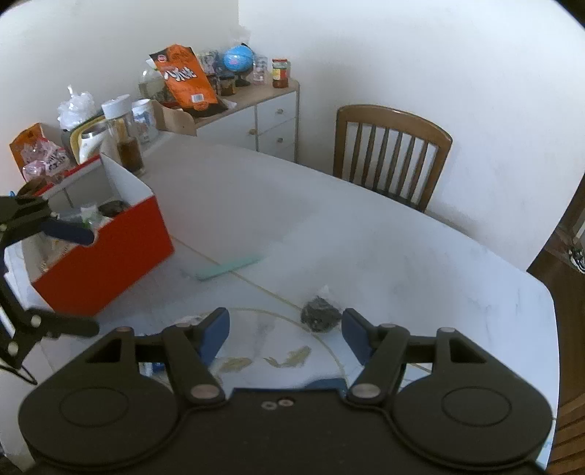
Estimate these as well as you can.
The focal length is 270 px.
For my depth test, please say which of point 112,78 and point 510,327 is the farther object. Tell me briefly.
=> I think point 112,78.
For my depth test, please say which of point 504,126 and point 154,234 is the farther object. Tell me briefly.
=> I think point 504,126.
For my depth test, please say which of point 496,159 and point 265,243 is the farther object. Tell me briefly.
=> I think point 496,159.
